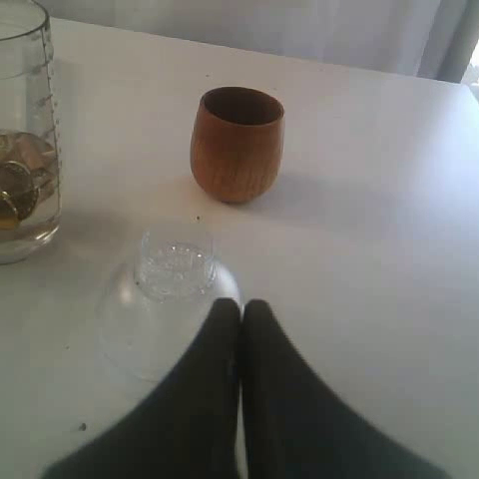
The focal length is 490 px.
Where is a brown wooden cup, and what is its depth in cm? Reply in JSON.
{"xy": [239, 130], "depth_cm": 36.6}
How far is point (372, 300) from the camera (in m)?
0.348
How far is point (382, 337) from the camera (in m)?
0.322
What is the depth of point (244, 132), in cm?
36.7
